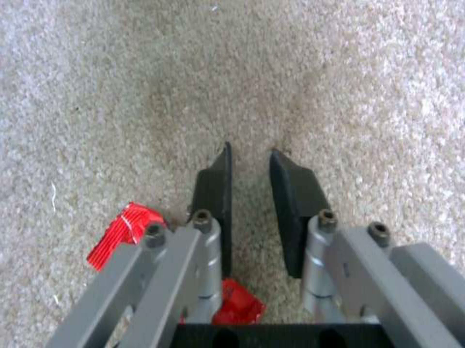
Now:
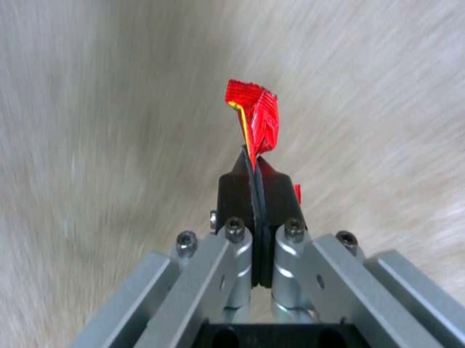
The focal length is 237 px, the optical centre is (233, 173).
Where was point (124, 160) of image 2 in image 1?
[127, 113]
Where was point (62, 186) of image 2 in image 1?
[31, 188]
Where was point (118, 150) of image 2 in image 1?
[115, 99]
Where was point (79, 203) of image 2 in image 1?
[64, 207]
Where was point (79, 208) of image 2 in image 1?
[65, 215]
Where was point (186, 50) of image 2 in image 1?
out of view
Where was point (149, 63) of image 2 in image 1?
out of view
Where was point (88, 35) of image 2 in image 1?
out of view
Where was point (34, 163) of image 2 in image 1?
out of view
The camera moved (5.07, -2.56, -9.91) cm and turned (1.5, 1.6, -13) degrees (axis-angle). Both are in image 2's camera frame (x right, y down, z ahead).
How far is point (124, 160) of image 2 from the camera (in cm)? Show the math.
Same point in image 1: (127, 113)
Lens distortion: small, but non-square pixels can throw off triangulation
Estimated depth ≈ 23.1 cm
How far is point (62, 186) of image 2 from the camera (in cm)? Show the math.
Same point in image 1: (31, 188)
Lens distortion: small
Corrected for the turn = (31, 188) rotated by (-1.5, -1.6, 13) degrees = (21, 147)
Disparity in x = 21 - 62 = -41 px
Pixels from centre = 21 - 233 = -212 px
Depth = (focal length * move right - pixels from centre * move ahead) / disparity = (237 * 5.07 - (-212) * (-9.91)) / (-41) = (1201.59 - 2100.92) / (-41) = -899.33 / (-41) = 21.9 cm
